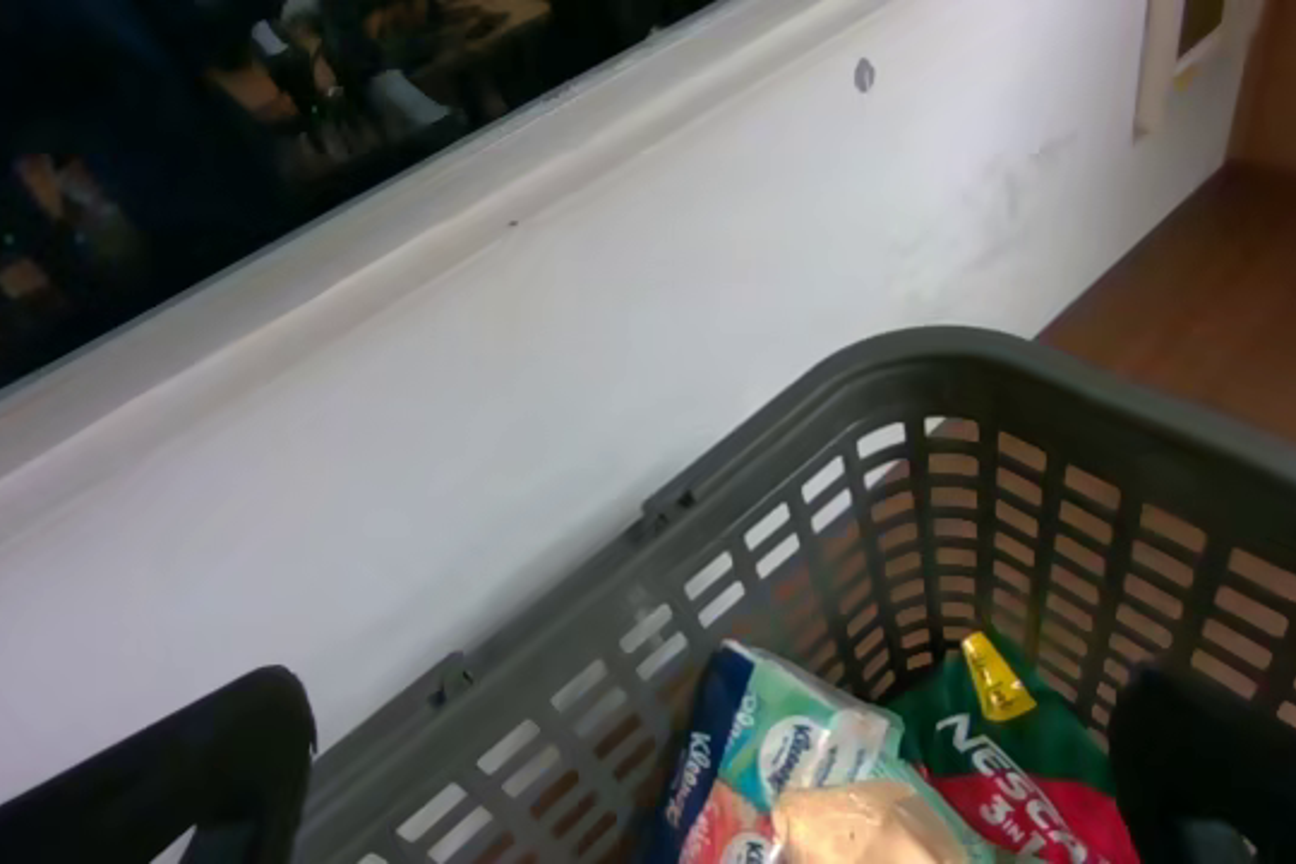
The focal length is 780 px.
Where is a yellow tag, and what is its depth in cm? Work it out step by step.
Position in the image: (1006, 699)
Endpoints: (972, 635), (1013, 716)
Size in pixels = √((1013 − 972)² + (716 − 635)²) = 91 px
Actual size ≈ 4.9 cm
Distance = focal length × actual size / size in pixels = 780 × 4.9 / 91 = 42.0 cm
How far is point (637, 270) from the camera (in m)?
0.424
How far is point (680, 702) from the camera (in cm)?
37.3
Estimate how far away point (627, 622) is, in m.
0.331
